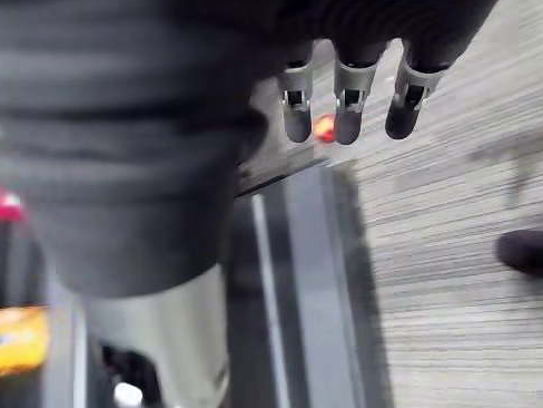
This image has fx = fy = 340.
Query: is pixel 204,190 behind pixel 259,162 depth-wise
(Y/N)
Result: N
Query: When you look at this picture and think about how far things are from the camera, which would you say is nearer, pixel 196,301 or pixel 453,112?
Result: pixel 196,301
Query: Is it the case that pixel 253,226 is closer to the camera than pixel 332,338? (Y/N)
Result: N
